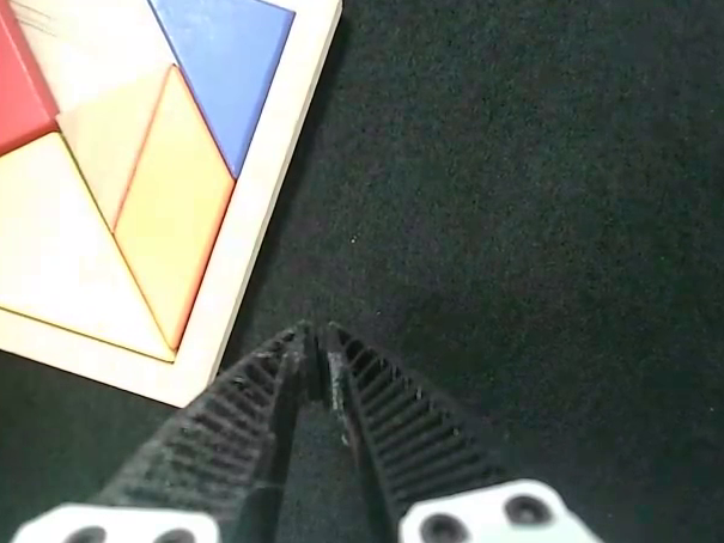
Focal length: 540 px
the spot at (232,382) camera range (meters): 0.109
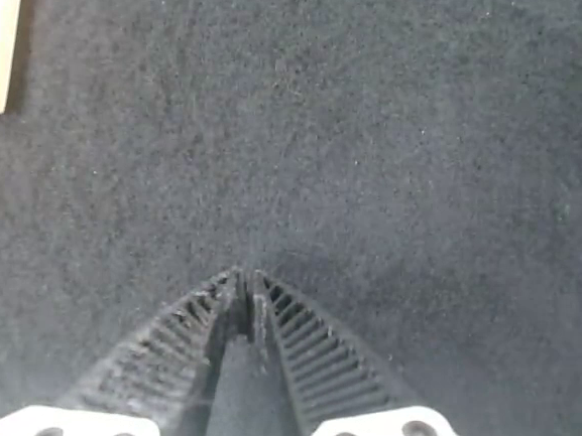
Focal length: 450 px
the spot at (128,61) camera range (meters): 0.139
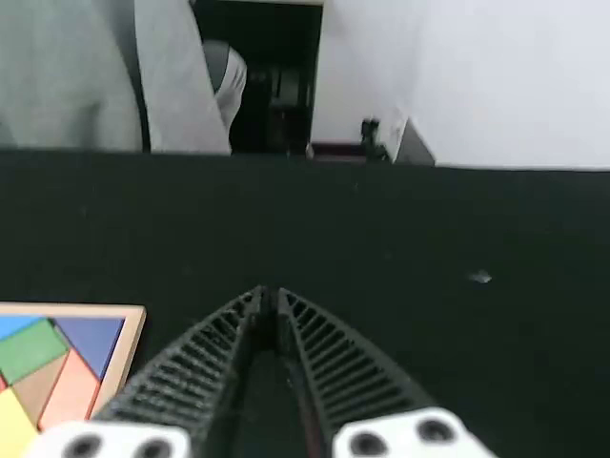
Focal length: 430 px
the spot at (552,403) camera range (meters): 0.261
